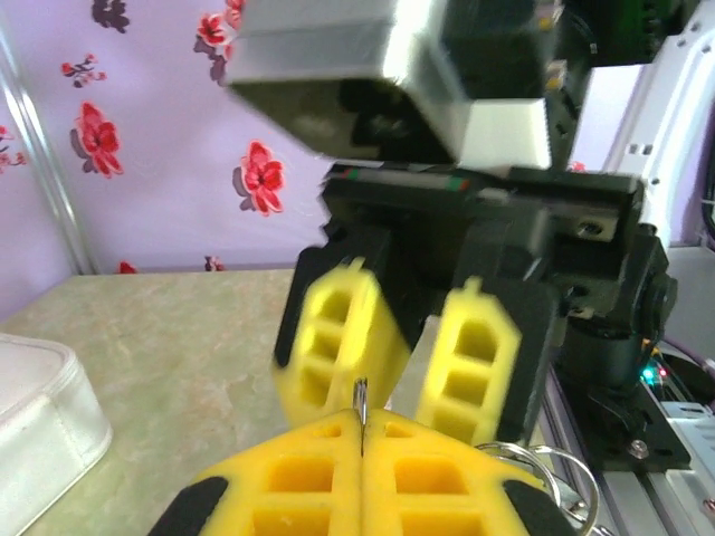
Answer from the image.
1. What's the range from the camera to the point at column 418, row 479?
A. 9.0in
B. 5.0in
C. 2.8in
C.
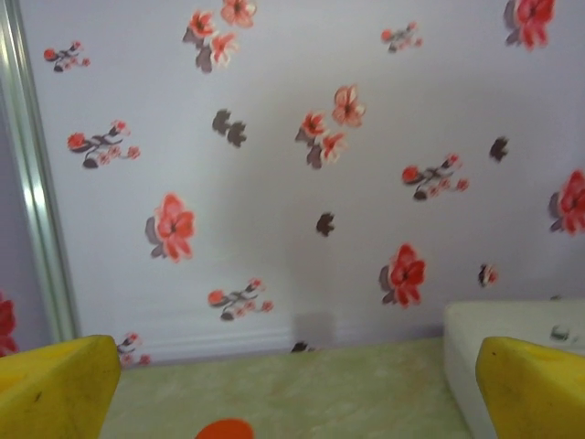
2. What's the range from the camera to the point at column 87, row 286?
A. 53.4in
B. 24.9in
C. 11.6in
B.
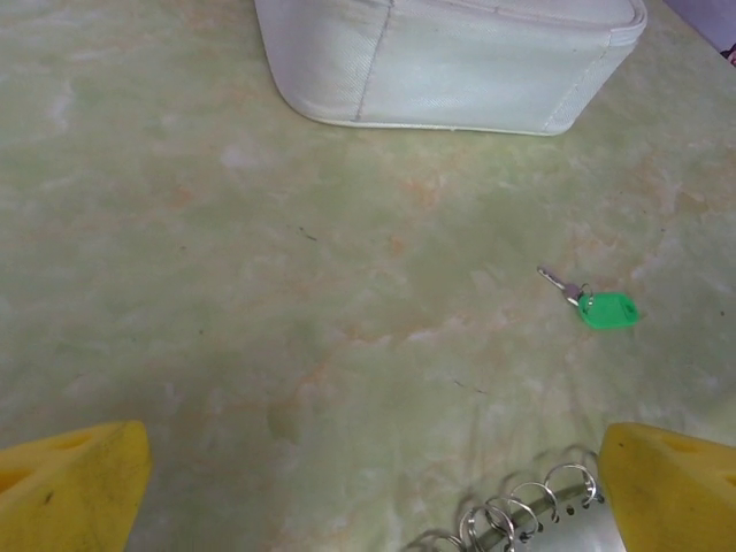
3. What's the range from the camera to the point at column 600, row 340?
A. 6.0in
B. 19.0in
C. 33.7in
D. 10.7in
D.
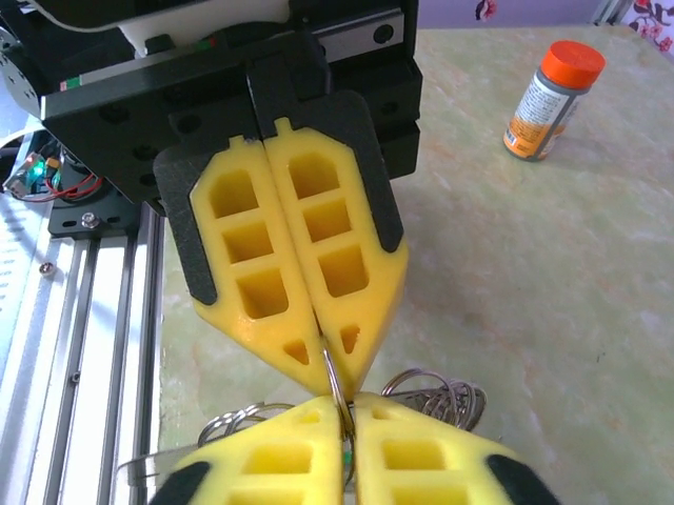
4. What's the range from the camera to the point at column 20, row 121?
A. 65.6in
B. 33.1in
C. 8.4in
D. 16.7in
D.
